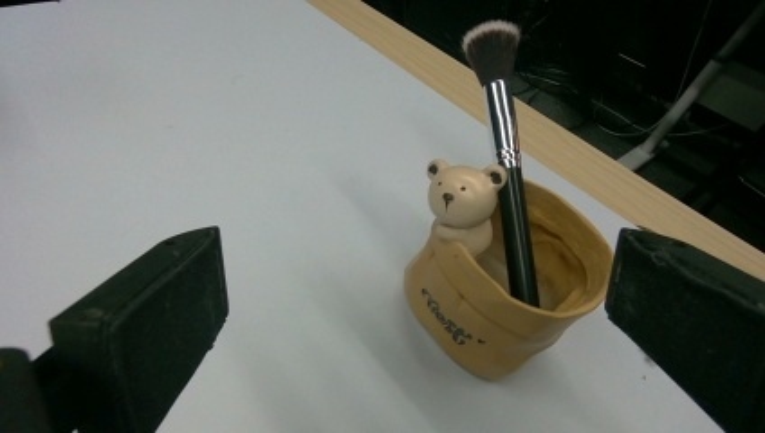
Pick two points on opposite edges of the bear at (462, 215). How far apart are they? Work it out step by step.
Physical span ≈ 3.2 cm
Endpoints: (460, 243), (467, 166)
Apparent span = √((467 − 460)² + (243 − 166)²) = 77 px
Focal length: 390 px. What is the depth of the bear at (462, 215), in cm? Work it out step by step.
Depth = focal length × physical span / apparent span = 390 × 3.2 / 77 = 16.2 cm
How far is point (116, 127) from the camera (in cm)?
29.9
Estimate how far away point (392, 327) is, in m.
0.217
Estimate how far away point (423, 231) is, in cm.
26.6
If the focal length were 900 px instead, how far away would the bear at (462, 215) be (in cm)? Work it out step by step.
Depth = focal length × physical span / apparent span = 900 × 3.2 / 77 = 37.4 cm
